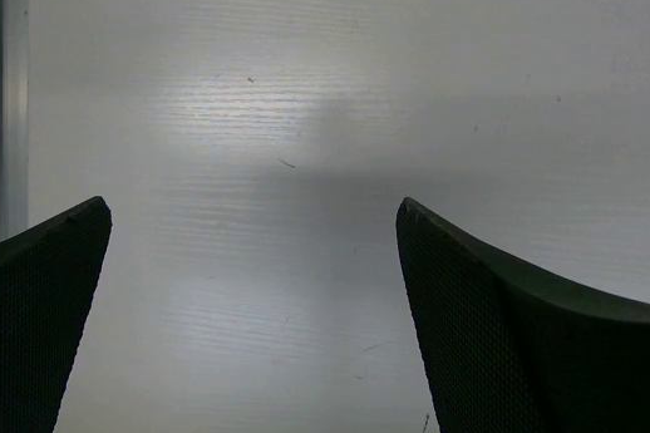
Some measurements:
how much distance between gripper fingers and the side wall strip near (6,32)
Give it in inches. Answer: 10.3 inches
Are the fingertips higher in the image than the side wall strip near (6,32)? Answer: no
